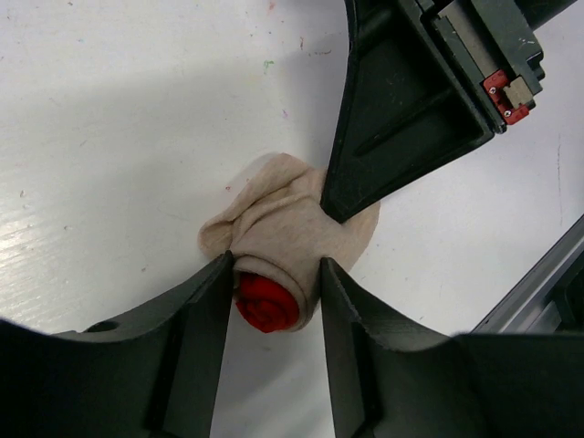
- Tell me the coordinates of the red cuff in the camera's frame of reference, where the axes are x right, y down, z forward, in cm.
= -0.9, 3.3, 14.1
